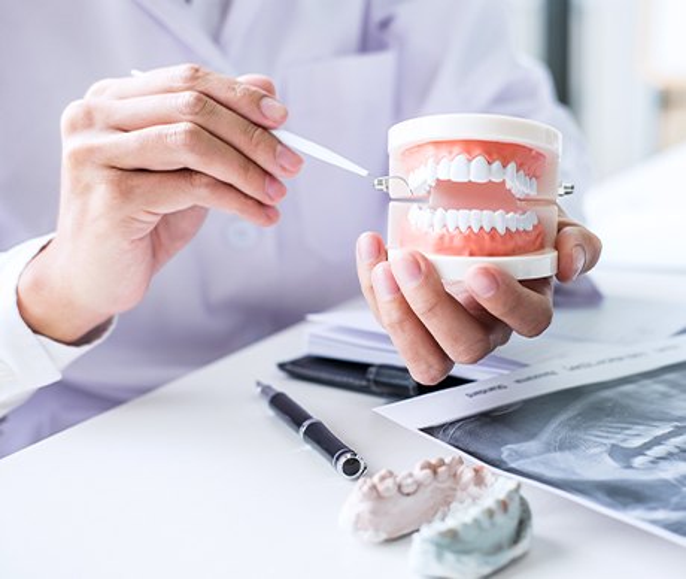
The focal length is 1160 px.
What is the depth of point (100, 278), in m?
0.561
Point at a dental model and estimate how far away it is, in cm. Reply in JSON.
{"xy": [474, 193], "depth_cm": 50.3}
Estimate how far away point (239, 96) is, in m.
0.506
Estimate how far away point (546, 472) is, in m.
0.427
